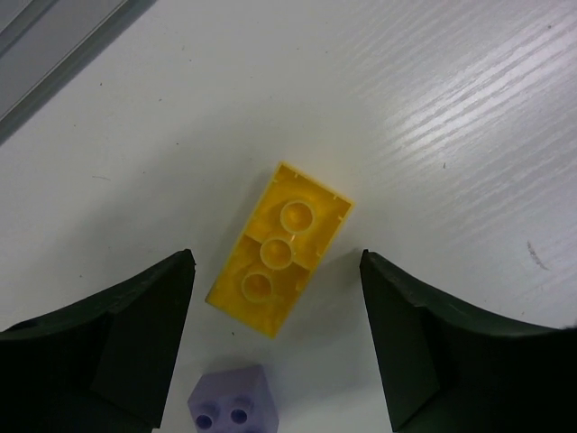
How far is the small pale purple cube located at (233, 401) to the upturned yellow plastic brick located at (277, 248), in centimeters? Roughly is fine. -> 7
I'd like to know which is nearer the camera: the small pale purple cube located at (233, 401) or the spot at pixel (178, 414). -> small pale purple cube located at (233, 401)
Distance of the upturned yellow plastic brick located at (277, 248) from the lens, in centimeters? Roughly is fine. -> 13
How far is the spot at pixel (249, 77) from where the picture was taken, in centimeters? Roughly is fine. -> 14
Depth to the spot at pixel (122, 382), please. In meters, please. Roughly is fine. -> 0.09
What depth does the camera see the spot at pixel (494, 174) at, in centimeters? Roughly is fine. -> 14
